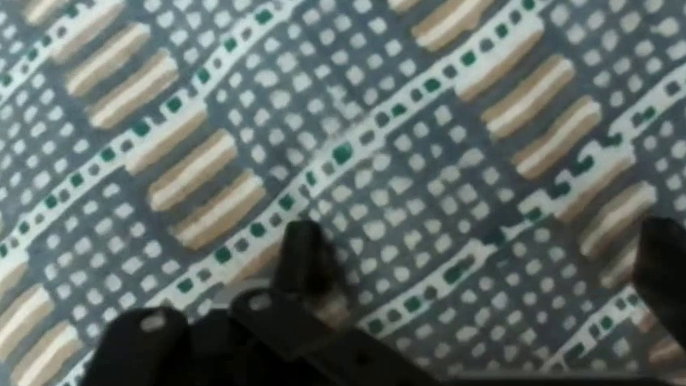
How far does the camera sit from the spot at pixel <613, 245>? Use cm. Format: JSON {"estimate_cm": 15.8}
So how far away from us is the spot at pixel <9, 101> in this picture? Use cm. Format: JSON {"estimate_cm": 17.2}
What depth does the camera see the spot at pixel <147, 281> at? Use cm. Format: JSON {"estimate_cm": 16.9}
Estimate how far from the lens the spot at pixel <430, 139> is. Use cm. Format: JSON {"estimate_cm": 15.5}
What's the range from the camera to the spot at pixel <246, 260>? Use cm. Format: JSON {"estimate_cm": 16.6}
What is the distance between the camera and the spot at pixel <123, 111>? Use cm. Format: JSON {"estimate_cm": 16.6}
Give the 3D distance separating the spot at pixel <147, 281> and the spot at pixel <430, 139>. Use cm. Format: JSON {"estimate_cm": 8.8}
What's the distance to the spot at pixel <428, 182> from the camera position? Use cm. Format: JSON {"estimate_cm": 15.6}
